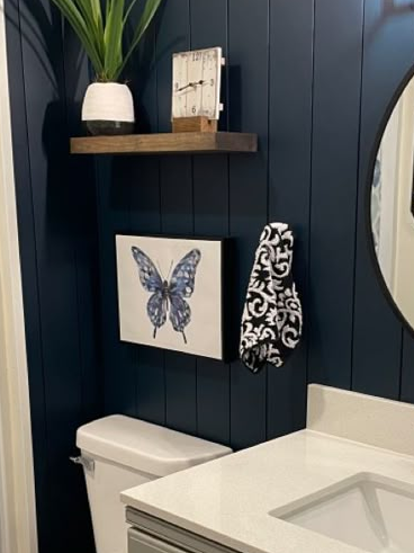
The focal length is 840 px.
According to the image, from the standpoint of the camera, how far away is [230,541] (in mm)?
1357

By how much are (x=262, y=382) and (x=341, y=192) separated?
0.52m

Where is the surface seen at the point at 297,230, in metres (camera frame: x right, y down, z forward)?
(0.21, -0.10, 1.95)

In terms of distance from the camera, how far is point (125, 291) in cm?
236

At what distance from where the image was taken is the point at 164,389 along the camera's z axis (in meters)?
2.32

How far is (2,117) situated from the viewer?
226cm

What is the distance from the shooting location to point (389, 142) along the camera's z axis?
1.76 meters

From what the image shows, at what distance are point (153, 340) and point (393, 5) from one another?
3.42ft

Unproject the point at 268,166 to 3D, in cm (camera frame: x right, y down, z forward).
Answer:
(14, -25, 200)

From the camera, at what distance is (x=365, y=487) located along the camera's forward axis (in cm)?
166

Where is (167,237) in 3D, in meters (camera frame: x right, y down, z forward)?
(-0.10, -0.10, 2.22)

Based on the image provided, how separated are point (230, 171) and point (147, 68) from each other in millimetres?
384

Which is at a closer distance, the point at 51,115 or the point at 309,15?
the point at 309,15

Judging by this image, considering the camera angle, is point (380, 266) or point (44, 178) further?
point (44, 178)

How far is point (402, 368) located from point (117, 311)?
3.13 feet

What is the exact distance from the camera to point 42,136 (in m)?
2.34

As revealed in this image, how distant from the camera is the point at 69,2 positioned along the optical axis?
7.01 ft

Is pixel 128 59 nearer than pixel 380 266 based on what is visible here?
No

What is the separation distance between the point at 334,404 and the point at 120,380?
80 centimetres

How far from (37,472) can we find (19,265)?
1.96 feet

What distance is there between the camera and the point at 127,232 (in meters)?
2.36
